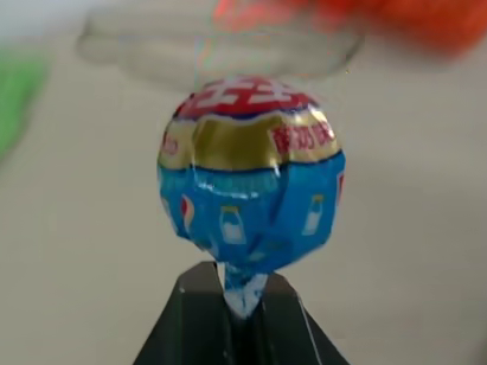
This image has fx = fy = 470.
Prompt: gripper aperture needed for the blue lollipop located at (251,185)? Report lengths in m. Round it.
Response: Something like 0.03m.

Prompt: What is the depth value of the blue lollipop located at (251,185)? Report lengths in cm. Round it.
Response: Looks like 7cm.

